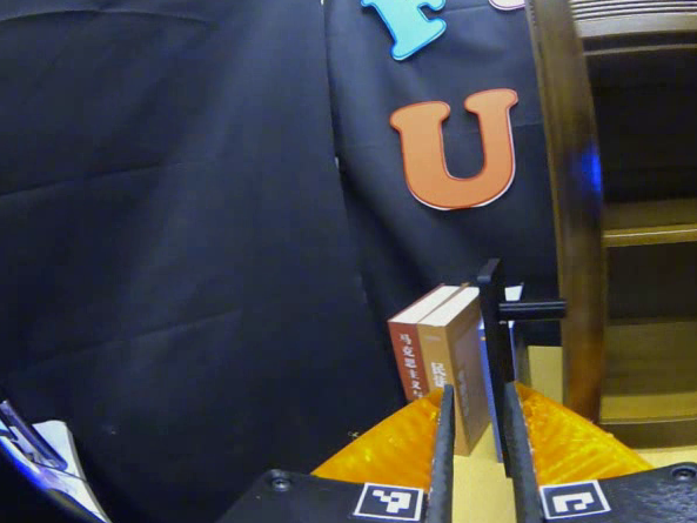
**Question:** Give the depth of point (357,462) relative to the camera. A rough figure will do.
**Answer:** 9 cm

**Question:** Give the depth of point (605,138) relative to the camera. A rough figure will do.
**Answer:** 47 cm

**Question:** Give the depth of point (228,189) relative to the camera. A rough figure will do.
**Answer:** 65 cm

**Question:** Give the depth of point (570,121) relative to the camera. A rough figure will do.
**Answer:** 21 cm

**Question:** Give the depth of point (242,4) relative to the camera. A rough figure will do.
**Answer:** 60 cm

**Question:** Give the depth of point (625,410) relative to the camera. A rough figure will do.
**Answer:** 35 cm

